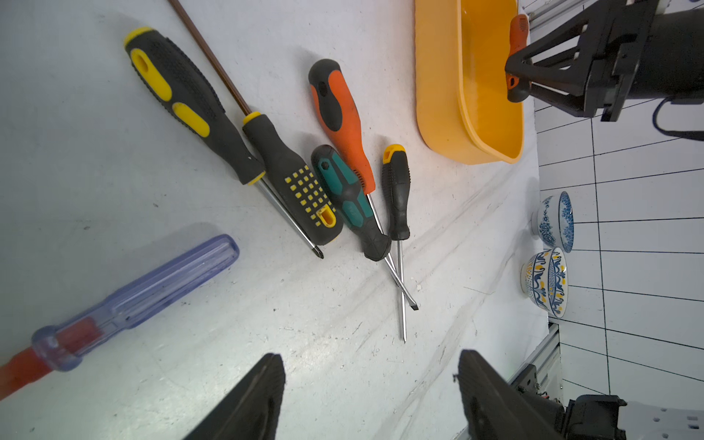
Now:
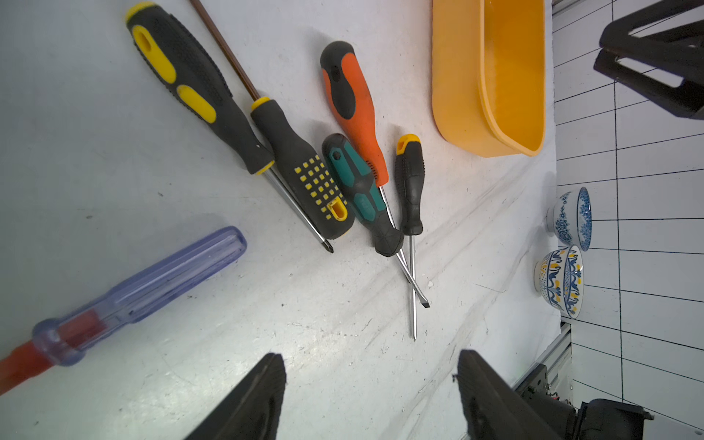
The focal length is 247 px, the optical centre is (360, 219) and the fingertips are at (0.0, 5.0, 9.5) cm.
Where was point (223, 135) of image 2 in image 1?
[216, 148]
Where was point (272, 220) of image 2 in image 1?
[263, 227]
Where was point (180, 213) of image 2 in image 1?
[174, 223]
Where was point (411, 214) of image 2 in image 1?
[398, 220]
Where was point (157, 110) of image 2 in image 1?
[152, 126]
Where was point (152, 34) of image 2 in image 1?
[149, 56]
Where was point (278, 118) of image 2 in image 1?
[268, 132]
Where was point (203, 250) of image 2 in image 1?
[197, 258]
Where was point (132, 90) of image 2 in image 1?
[129, 107]
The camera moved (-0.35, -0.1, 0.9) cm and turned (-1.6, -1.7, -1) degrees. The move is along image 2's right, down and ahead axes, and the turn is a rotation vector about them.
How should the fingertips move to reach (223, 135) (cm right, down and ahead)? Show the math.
In image 1: (216, 148)
Lens distortion: small
Corrected for the turn = (216, 148) rotated by (1.6, 1.7, 1) degrees = (226, 139)
Parallax in y = 139 - 135 = 4 px, too small to triangulate
Depth by eye: about 13.5 cm
Right of the camera: about -7.5 cm
Down from the camera: about -4.4 cm
From the fingertips = (right, down, depth) - fingertips = (-7.5, -4.4, 13.5) - (0.0, 5.0, 9.5) = (-7.5, -9.4, 4.0) cm
Between the fingers? no
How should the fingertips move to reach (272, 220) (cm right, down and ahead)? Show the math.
In image 1: (263, 227)
Lens distortion: small
Corrected for the turn = (263, 227) rotated by (1.6, 1.7, 1) degrees = (271, 218)
Parallax in y = 218 - 220 = -2 px, too small to triangulate
Depth by eye: about 16.5 cm
Right of the camera = (x - centre x) * depth / focal length = (272 - 360) * 16.5 / 247 = -5.9 cm
Down from the camera = (y - centre y) * depth / focal length = (220 - 219) * 16.5 / 247 = 0.1 cm
From the fingertips = (right, down, depth) - fingertips = (-5.9, 0.1, 16.5) - (0.0, 5.0, 9.5) = (-5.9, -4.9, 7.0) cm
Between the fingers? no
